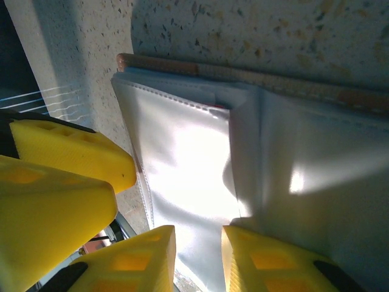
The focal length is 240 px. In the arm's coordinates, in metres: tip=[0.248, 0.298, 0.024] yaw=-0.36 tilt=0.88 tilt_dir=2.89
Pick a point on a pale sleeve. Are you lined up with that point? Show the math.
Pale sleeve: at (182, 158)
Spot straight below the gripper: (216, 224)
Gap right in the image ≈ -0.018 m
Gap up in the image ≈ 0.025 m
Image right, in the arm's axes = (cos(yaw), sin(yaw)) = (cos(-0.36), sin(-0.36)) = (0.936, -0.352)
Image up, in the arm's axes = (-sin(yaw), cos(yaw)) = (0.352, 0.936)
Move = gap right × image right + gap up × image up = -0.018 × (0.936, -0.352) + 0.025 × (0.352, 0.936) = (-0.008, 0.030) m
New position = tip + move = (0.248, 0.298) + (-0.008, 0.030) = (0.240, 0.328) m
Distance to move = √((-0.008)² + 0.030²) = 0.031 m
Lined up (within 0.02 m)? 0.031 ≥ 0.02, so no
